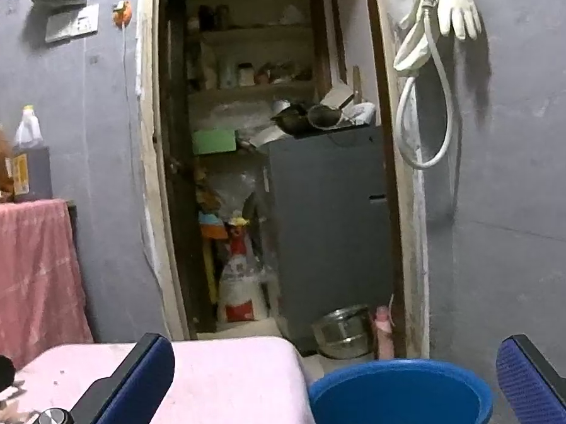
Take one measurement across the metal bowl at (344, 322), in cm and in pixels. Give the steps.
Real span: about 19.8 cm
Edges: (315, 340), (372, 328)
Span in pixels = sqrt((372 - 315)^2 + (340 - 328)^2) = 58 px
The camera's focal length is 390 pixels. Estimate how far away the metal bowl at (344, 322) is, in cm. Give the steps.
Distance from the camera = focal length * real span / span in pixels = 390 * 19.8 / 58 = 133.1 cm
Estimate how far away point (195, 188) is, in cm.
184.9
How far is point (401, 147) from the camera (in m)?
0.974
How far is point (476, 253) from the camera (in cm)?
102.1
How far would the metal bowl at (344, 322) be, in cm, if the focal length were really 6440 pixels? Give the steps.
Distance from the camera = focal length * real span / span in pixels = 6440 * 19.8 / 58 = 2198.5 cm
